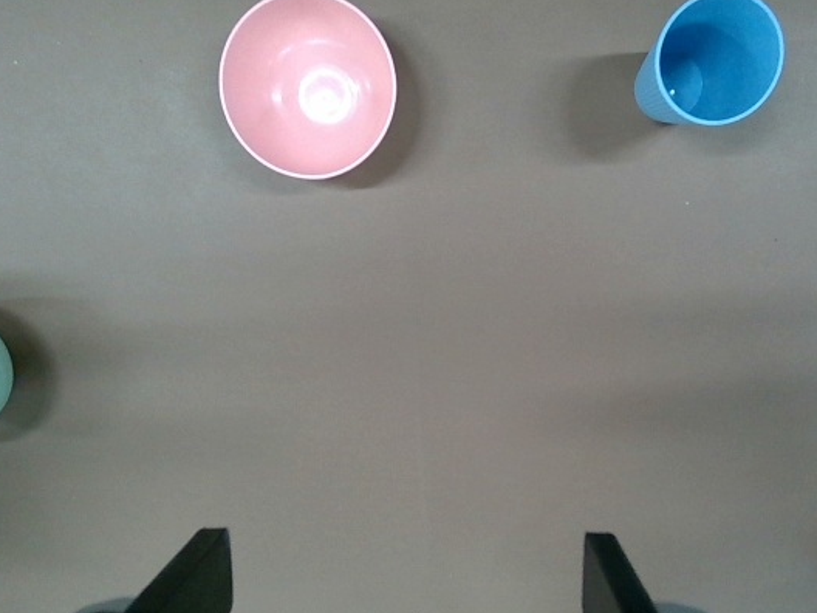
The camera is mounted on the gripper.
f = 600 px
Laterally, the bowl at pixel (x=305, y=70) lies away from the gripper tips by 0.108 metres left.
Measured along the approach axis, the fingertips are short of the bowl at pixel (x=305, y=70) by 0.360 metres.
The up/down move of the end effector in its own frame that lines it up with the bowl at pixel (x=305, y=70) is 0.233 metres up.
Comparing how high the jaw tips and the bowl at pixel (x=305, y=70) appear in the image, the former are lower.
